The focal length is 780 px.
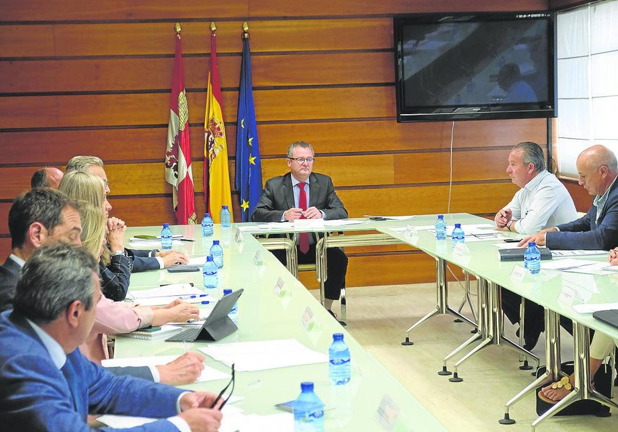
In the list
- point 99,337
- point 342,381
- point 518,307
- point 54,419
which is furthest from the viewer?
point 518,307

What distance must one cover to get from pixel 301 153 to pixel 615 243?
2.72 m

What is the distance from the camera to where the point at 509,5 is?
7570 mm

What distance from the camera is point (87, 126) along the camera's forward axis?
7.18 m

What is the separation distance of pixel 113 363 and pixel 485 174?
5.76 m

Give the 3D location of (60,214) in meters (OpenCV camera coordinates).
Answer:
(-0.81, -0.01, 2.54)

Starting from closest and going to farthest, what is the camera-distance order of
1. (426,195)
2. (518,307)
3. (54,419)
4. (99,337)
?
(54,419) → (99,337) → (518,307) → (426,195)

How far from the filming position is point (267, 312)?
3209 millimetres

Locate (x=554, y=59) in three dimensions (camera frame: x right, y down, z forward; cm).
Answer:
(230, -147, 729)

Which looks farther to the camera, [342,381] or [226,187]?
[226,187]

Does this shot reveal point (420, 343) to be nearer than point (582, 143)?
Yes

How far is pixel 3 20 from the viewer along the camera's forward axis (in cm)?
697

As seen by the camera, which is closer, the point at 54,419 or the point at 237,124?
the point at 54,419

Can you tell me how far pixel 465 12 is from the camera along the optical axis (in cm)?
750

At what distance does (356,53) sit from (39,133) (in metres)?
3.05

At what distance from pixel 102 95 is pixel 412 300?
341 centimetres

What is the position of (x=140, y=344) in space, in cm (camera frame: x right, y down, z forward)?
(-61, 47, 282)

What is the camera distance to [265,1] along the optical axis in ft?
23.8

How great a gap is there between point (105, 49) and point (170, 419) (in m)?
5.81

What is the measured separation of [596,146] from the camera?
15.1 feet

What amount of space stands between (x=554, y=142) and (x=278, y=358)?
5925mm

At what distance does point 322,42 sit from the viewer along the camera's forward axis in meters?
7.38

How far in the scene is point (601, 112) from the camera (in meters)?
6.81
